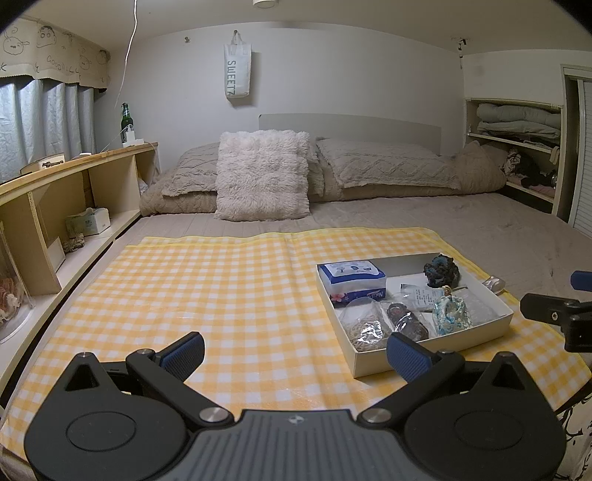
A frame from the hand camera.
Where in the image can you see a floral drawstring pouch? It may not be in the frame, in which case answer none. <451, 313>
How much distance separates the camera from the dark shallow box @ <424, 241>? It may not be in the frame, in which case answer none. none
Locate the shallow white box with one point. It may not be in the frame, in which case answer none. <477, 335>
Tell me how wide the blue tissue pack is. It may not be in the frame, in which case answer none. About 7.2 centimeters
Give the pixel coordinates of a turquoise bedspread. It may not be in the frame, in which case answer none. none
